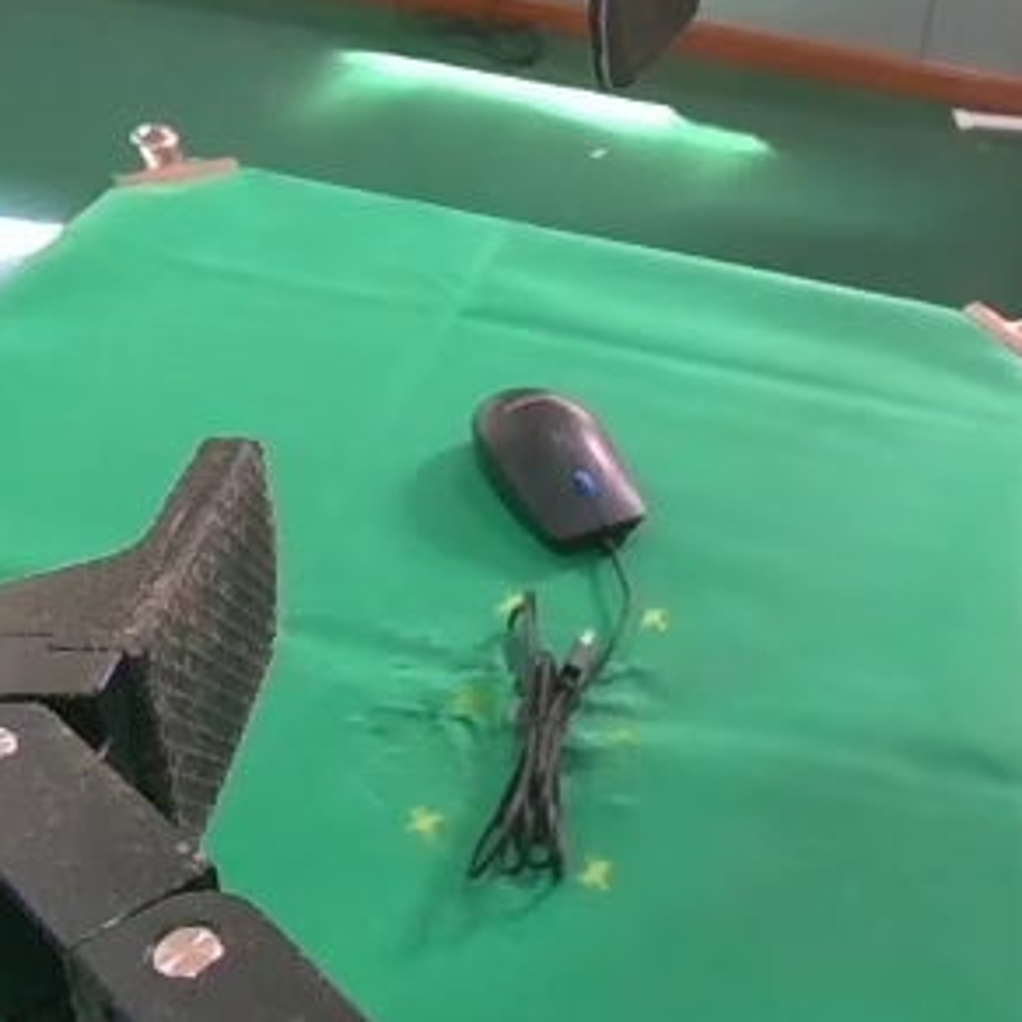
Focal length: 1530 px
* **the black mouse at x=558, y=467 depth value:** 72.8 cm
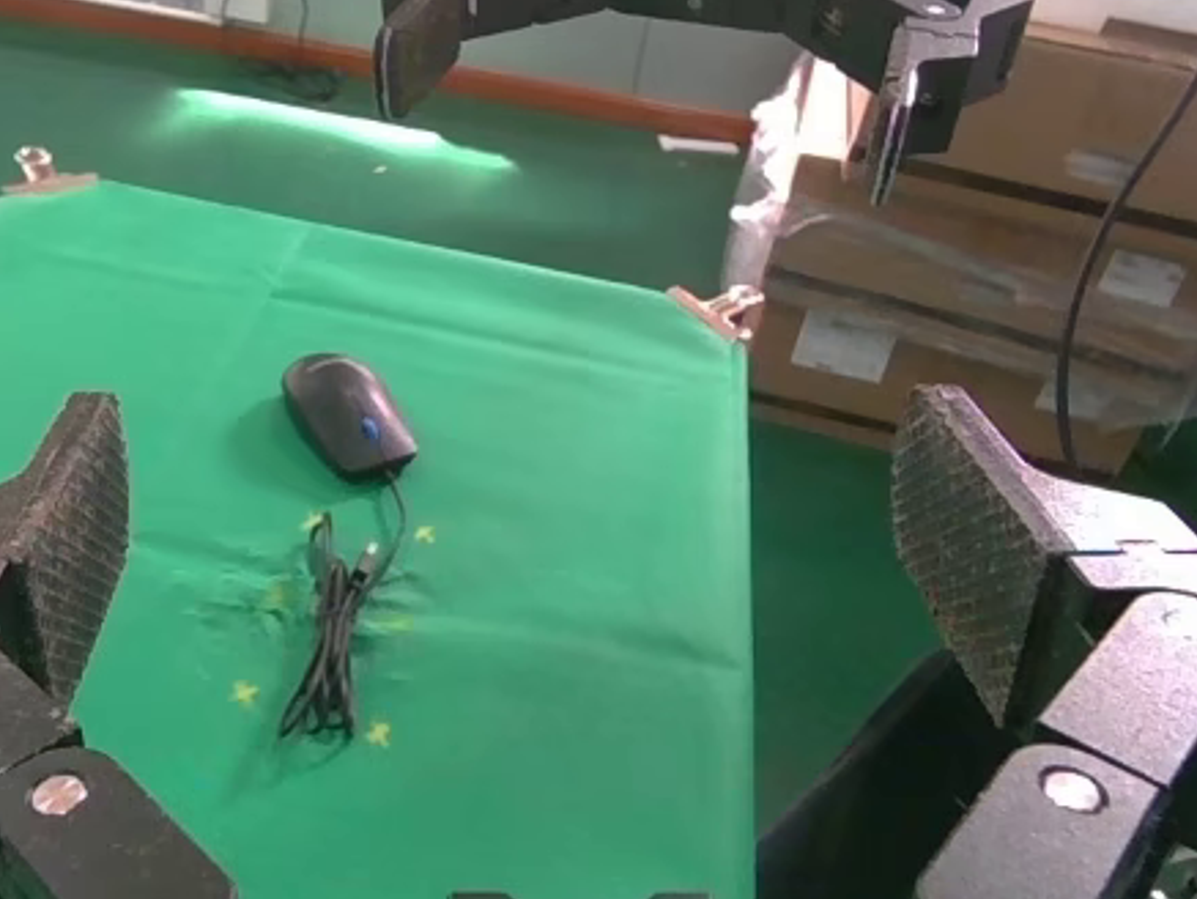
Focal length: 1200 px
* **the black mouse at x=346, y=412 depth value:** 72.8 cm
